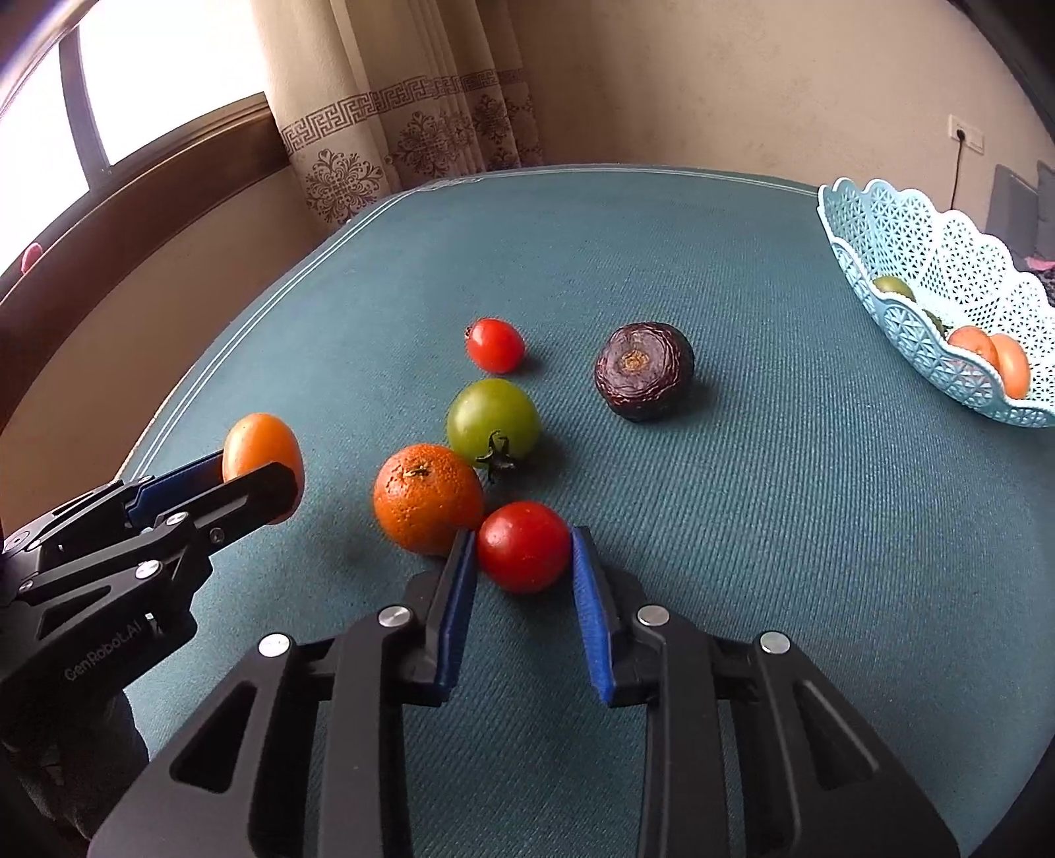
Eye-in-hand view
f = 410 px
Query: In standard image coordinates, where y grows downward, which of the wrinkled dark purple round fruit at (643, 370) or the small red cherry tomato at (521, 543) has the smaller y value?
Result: the wrinkled dark purple round fruit
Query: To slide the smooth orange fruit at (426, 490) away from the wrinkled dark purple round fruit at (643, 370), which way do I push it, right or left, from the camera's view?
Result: left
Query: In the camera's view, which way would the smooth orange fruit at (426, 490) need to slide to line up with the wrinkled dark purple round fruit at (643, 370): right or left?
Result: right
